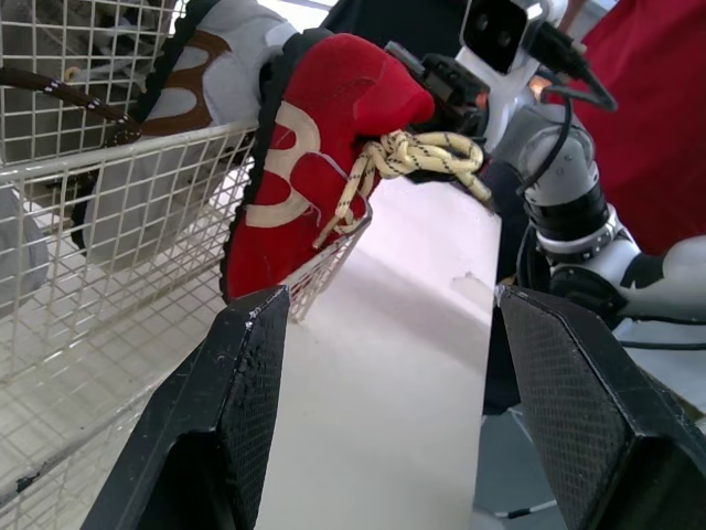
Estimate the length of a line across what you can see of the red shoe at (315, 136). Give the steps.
Real size ≈ 12.5 cm
Opposite edges: (225, 256), (381, 49)
Size in pixels = √((381 − 225)² + (256 − 49)²) = 259 px
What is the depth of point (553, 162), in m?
0.345
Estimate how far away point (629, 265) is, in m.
0.373
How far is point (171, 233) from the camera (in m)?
0.233
